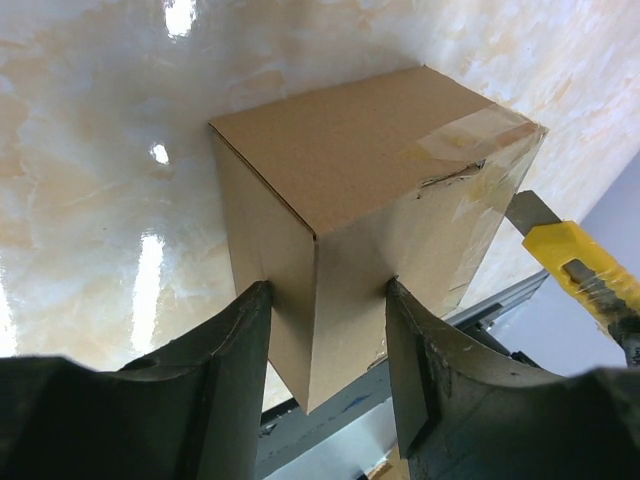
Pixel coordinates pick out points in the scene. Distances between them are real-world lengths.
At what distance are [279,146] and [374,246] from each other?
0.041 metres

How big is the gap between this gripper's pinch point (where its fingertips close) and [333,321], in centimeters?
2.5

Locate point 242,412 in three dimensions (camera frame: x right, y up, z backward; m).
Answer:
(-0.020, -0.043, -0.096)

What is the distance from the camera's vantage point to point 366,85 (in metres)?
0.149

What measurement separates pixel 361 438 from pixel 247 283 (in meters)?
0.520

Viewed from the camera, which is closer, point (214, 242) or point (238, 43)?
point (238, 43)

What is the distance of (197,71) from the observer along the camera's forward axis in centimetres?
11.2

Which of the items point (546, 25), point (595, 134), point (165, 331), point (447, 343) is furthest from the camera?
point (595, 134)

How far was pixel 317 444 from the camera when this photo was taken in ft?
1.451

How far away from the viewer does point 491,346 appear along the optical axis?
531mm

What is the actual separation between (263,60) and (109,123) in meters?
0.049

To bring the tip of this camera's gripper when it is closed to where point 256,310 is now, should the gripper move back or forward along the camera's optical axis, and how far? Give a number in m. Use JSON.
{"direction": "back", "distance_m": 0.036}

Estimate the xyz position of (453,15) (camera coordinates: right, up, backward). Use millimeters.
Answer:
(54, 94, -162)

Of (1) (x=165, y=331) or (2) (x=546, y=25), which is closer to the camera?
(1) (x=165, y=331)

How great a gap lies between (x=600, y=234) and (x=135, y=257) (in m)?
0.787

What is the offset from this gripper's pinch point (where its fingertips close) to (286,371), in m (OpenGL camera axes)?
(-0.017, -0.035, -0.012)

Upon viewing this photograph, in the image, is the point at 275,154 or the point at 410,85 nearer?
the point at 275,154

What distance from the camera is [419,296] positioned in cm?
16.5

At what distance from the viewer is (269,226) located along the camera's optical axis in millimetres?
114

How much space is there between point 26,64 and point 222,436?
0.304 feet

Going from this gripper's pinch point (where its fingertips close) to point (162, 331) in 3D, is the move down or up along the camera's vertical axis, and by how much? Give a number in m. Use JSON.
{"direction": "down", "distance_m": 0.021}

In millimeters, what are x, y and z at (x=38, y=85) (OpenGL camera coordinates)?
(-68, 37, -91)

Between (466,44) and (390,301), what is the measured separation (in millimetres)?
129

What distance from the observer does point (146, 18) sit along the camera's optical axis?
96 mm

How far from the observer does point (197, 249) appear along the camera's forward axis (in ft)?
0.510

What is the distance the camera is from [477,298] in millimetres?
523

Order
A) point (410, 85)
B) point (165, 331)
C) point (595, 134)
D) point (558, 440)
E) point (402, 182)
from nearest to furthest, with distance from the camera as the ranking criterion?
point (558, 440), point (402, 182), point (410, 85), point (165, 331), point (595, 134)
